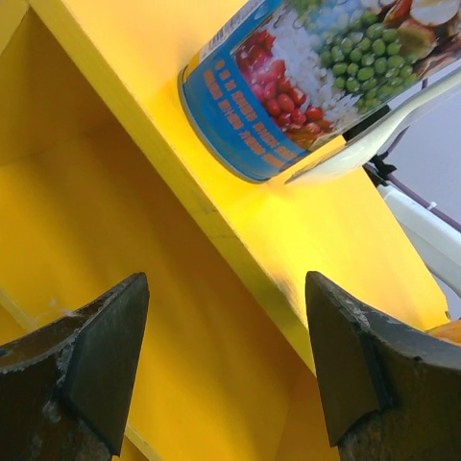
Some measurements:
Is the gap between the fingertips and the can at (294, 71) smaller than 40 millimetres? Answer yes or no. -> no
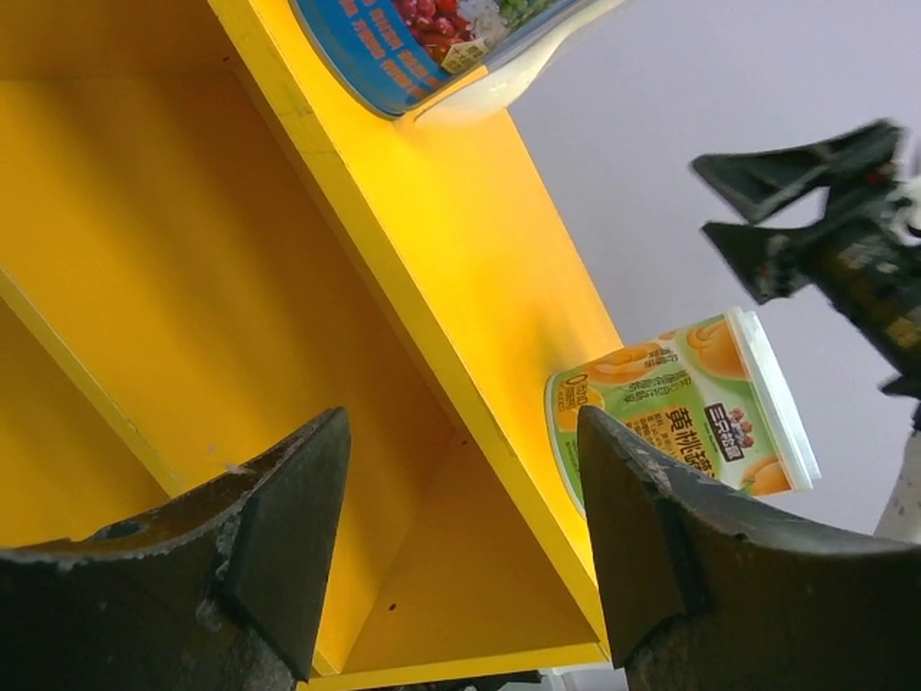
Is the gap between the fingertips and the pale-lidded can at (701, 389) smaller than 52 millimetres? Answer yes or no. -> no
